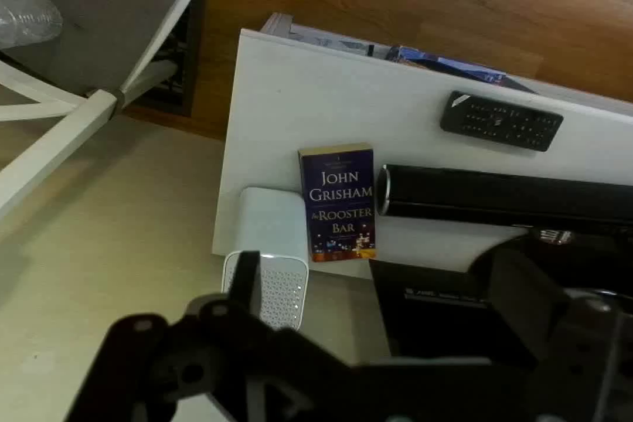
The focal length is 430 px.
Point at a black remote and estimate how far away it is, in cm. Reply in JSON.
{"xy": [501, 121], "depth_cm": 60.0}
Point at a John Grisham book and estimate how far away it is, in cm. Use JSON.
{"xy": [339, 202], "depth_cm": 66.9}
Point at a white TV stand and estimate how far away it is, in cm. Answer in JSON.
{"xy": [282, 88], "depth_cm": 60.0}
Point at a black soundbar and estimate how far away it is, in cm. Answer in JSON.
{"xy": [523, 196], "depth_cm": 61.8}
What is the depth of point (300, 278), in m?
0.53
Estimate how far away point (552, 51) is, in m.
1.17
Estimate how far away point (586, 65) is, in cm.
119.1
